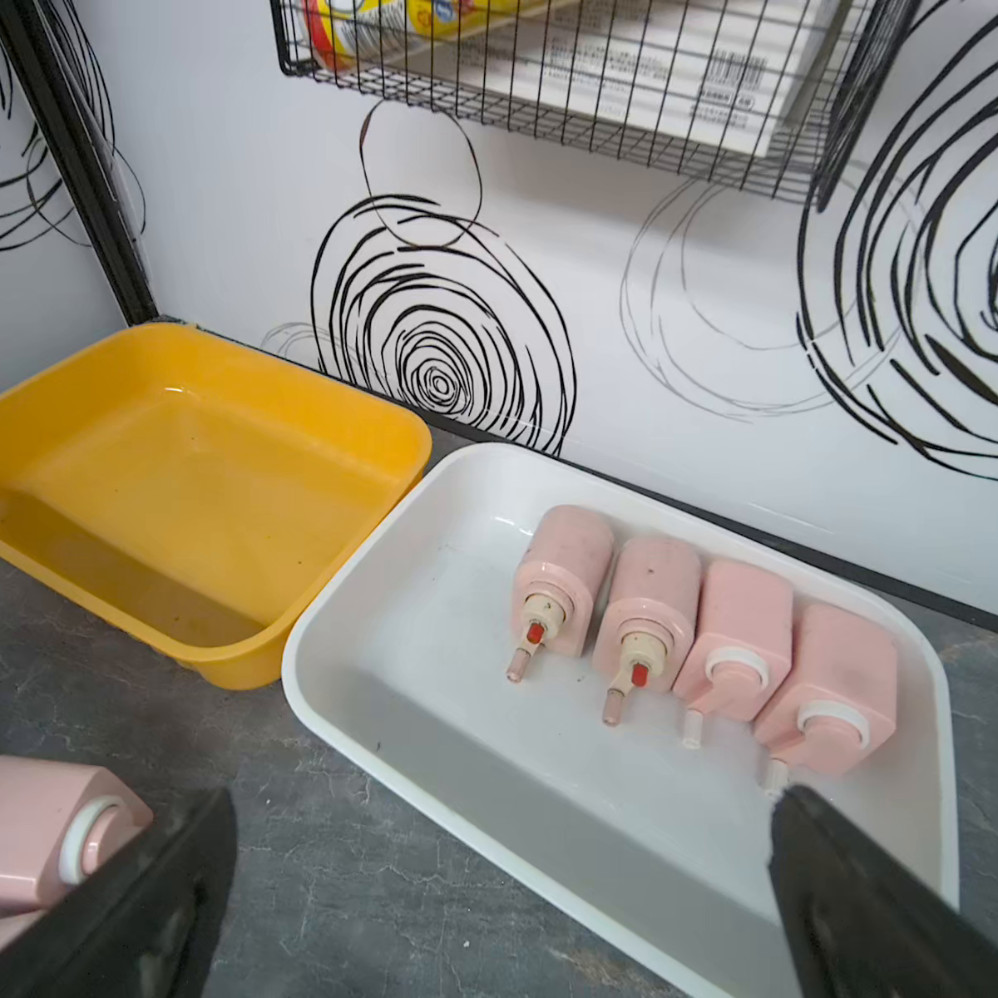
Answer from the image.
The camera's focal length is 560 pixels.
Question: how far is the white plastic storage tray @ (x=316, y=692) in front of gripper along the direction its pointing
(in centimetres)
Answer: about 18.6 centimetres

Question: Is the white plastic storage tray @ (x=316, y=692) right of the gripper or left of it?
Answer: left

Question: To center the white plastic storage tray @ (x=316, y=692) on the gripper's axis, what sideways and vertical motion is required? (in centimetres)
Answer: left: 11.2 centimetres, down: 15.9 centimetres

